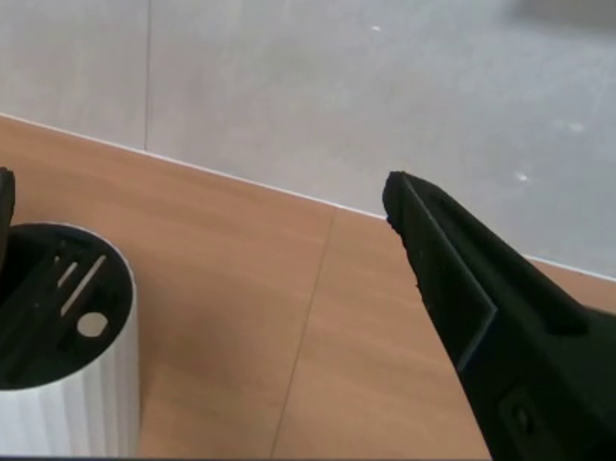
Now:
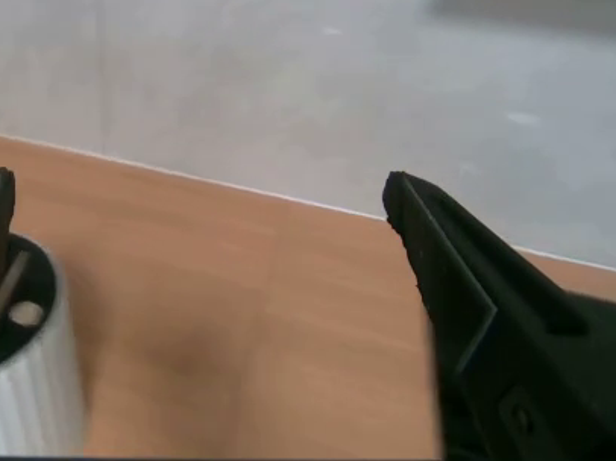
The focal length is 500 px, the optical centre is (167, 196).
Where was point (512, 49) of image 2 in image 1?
[597, 57]
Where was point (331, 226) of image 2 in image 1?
[383, 235]
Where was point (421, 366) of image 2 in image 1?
hidden
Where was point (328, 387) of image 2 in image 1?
[383, 406]
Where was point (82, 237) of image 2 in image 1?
[127, 236]
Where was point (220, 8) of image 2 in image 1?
[279, 7]
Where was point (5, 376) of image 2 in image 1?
[71, 390]
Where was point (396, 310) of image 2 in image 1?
hidden
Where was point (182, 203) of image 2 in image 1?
[228, 205]
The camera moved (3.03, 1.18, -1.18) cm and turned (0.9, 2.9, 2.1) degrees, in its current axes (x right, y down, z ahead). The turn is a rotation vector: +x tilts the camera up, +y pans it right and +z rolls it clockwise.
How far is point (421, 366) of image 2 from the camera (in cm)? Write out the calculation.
Same point in image 1: hidden, so can't triangulate
Depth: about 50.9 cm
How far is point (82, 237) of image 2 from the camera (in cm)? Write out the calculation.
Same point in image 1: (127, 236)
Lens distortion: small
Corrected for the turn = (127, 236) rotated by (-0.9, -2.9, -2.1) degrees = (103, 246)
Parallax in x = 103 - 82 = 21 px
Pixels from centre = 103 - 167 = -64 px
Depth = (focal length * move right - pixels from centre * move ahead) / parallax = (500 * 3.03 - (-64) * (-1.18)) / 21 = (1515 - 75.52) / 21 = 1439.48 / 21 = 68.5 cm
